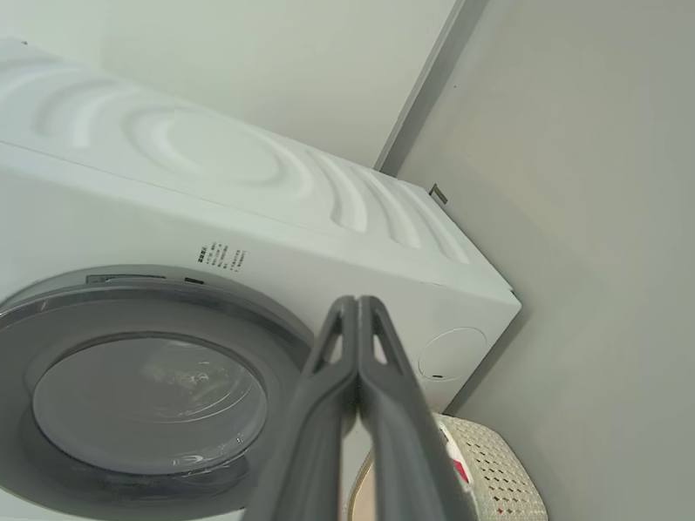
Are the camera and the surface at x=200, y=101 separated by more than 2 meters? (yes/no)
no
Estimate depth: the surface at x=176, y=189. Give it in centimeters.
47.1 centimeters
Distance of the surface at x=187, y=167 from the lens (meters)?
0.528 meters
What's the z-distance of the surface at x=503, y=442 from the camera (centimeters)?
57.6 centimeters
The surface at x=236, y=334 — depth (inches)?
18.7 inches
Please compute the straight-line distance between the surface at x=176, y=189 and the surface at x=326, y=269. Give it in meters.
0.184 meters
